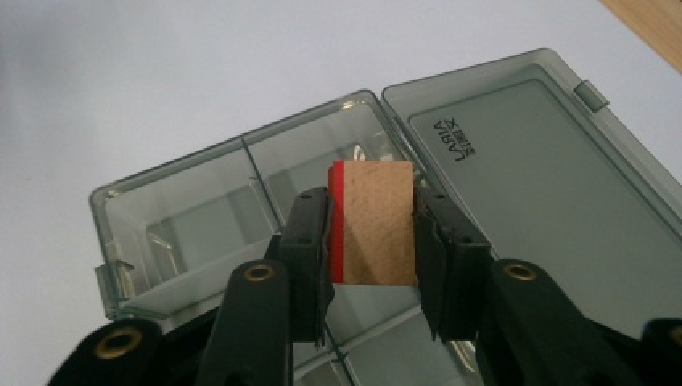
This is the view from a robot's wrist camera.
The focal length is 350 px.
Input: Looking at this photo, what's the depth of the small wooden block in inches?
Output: About 3.3 in from the camera.
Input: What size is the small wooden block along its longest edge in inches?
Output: I'd put the small wooden block at 1.2 in.
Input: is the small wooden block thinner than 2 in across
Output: yes
